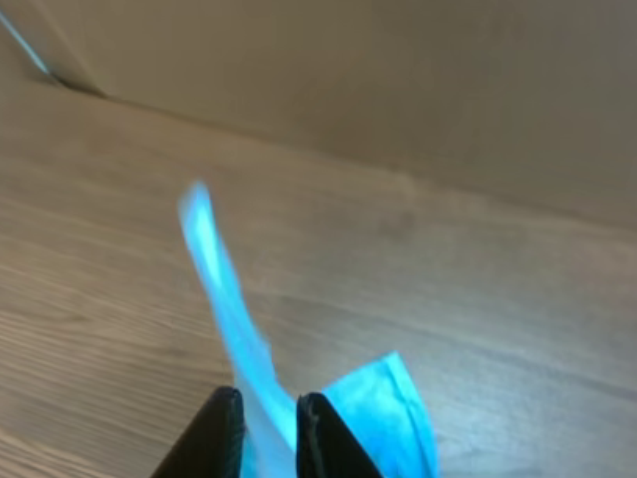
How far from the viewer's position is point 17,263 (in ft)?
1.713

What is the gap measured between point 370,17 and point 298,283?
267 millimetres

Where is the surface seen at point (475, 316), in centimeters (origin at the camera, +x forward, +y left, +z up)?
(51.6, -15.3, -7.6)

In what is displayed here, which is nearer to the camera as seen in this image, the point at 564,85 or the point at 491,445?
the point at 564,85

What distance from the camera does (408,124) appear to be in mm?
474

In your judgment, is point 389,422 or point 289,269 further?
point 289,269

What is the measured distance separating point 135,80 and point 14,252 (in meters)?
0.230

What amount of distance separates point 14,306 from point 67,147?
19.8cm

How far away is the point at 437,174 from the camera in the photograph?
546 millimetres

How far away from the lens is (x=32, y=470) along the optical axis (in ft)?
1.457

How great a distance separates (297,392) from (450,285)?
18.8 cm

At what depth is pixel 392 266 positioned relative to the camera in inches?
21.01

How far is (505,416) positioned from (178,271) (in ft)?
1.130

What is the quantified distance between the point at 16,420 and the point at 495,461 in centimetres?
44.5

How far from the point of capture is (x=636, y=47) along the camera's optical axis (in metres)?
0.325

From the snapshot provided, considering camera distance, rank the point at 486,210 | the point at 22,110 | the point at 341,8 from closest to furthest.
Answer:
1. the point at 341,8
2. the point at 486,210
3. the point at 22,110

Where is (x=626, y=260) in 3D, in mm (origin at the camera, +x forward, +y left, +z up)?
(542, -312, -21)

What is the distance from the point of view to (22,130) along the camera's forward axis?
1.931 ft

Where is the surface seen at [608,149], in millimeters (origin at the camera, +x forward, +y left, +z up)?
(429, -233, 73)

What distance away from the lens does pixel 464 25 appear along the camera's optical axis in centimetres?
34.3

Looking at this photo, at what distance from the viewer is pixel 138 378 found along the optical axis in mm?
480

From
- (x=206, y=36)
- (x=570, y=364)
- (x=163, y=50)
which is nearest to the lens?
(x=206, y=36)

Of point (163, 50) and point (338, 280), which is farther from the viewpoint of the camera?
point (338, 280)
